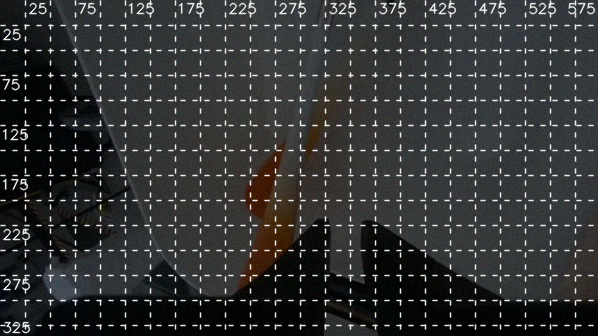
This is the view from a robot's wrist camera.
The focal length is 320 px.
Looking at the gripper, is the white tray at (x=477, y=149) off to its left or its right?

right

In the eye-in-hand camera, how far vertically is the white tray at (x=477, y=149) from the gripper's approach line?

up by 0.022m

